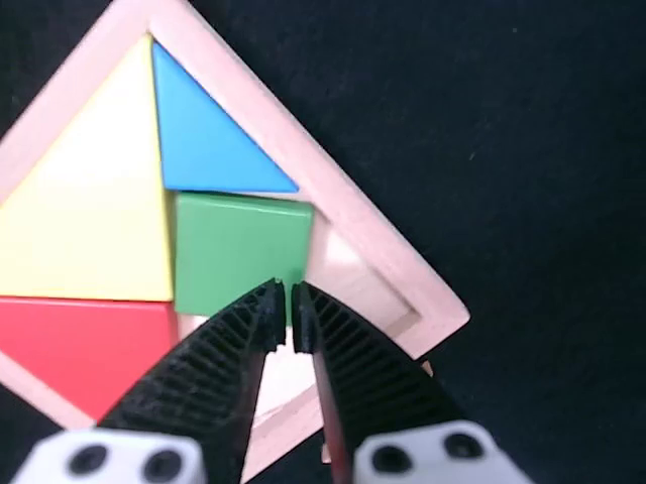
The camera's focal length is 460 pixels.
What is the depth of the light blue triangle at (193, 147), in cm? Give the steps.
Actual span: about 2.4 cm
Opposite edges: (163, 177), (228, 114)
Span in the image = sqrt((228 - 163)^2 + (177 - 114)^2) = 91 px
Depth = focal length * actual span / span in the image = 460 * 2.4 / 91 = 12.1 cm
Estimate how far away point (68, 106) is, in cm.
11.5
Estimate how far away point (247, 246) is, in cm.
12.7
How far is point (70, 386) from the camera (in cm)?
14.3
